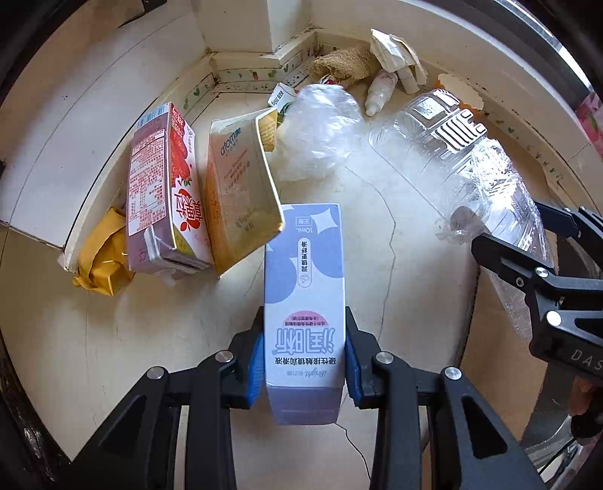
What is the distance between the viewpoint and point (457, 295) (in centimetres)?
14.7

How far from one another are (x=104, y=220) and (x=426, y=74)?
0.34 meters

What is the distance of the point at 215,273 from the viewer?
0.16 metres

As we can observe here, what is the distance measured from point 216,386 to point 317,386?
0.146 feet

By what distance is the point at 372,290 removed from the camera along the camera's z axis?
151 millimetres

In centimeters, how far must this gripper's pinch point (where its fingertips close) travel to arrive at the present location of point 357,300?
4.4

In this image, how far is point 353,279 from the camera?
0.503ft

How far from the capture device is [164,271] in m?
0.13

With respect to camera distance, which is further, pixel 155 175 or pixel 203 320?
pixel 203 320

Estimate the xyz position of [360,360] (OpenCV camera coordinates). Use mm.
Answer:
(23, 40, 81)

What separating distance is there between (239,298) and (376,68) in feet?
0.84

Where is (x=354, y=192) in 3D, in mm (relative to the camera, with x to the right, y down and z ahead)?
(42, -48, 169)

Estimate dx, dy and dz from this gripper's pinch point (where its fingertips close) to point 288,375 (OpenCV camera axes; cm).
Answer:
(-0.4, 1.6, -4.0)

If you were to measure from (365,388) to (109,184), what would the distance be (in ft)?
0.76

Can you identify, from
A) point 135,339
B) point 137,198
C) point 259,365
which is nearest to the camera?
point 259,365

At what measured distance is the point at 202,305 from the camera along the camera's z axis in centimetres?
15.1

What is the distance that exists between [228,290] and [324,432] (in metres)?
0.12

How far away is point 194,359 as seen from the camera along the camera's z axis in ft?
0.46

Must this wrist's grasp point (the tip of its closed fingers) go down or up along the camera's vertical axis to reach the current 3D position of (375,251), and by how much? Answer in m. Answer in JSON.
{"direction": "up", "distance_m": 0.038}

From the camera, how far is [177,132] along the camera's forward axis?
0.14 meters

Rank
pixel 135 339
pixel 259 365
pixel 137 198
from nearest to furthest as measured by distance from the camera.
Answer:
1. pixel 259 365
2. pixel 137 198
3. pixel 135 339

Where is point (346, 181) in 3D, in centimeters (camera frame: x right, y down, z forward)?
(3.6, -5.8, 17.2)

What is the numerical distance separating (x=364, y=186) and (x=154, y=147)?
15.7 centimetres

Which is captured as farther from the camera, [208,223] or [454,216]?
[208,223]

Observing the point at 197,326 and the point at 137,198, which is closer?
the point at 137,198

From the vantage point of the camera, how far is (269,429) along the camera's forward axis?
0.421 feet

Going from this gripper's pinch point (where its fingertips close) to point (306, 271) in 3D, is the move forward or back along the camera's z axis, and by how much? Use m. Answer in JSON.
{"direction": "back", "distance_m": 0.029}
